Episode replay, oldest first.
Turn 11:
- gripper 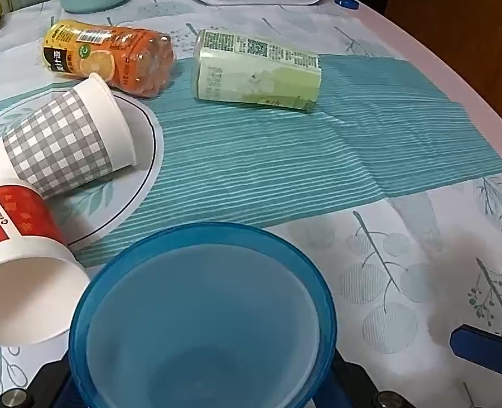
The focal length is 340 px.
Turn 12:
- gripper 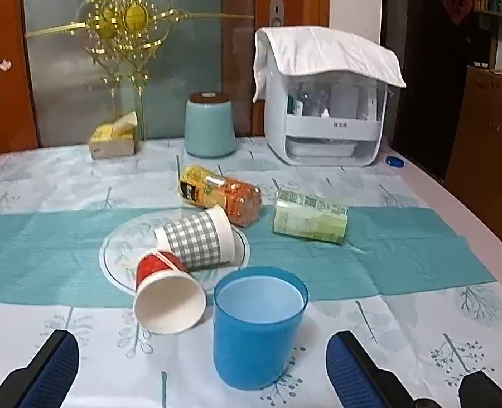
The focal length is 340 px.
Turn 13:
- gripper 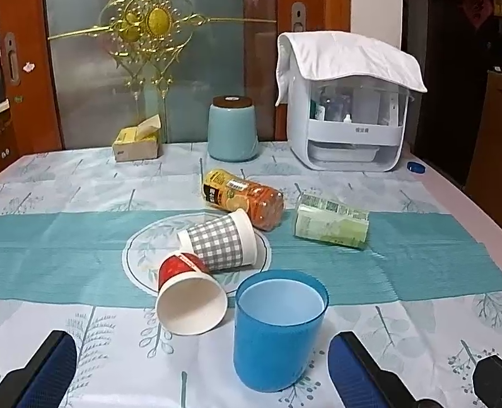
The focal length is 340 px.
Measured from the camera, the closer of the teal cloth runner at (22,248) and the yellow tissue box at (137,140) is the teal cloth runner.
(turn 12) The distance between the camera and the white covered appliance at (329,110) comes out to 73.0cm.
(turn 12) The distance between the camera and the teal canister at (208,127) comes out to 72.6cm.
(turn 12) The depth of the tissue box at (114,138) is 72.7cm.
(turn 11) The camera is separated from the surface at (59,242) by 14.5cm.
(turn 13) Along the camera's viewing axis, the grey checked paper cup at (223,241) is 40.1cm out.
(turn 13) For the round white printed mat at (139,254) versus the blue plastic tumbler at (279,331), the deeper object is the round white printed mat.
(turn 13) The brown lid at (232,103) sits 73.8cm from the camera.
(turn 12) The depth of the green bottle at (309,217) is 47.1cm.
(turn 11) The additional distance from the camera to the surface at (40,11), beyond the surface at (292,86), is 17.4cm.
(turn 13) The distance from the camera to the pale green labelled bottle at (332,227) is 46.9cm.
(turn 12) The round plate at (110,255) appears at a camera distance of 43.2cm.
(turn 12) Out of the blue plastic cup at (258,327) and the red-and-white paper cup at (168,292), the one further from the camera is the red-and-white paper cup.
